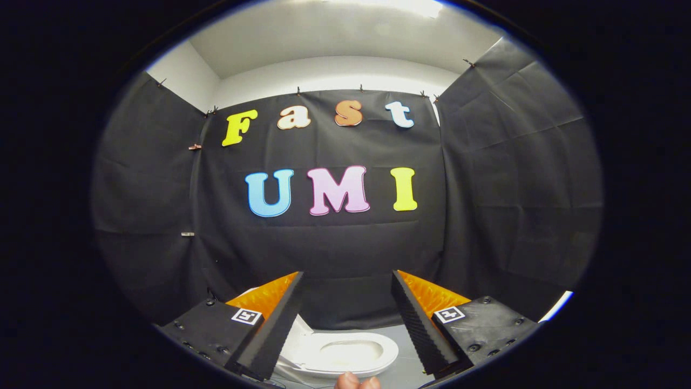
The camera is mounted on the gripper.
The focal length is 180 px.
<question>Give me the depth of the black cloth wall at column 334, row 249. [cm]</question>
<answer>101.2 cm</answer>
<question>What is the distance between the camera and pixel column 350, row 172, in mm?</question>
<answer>1097 mm</answer>
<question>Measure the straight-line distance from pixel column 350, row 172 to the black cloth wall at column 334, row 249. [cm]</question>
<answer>55.1 cm</answer>
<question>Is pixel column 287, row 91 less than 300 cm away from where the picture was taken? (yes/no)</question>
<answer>yes</answer>
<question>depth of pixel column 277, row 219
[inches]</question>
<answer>39.8 in</answer>
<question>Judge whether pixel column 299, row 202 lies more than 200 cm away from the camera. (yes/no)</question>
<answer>no</answer>
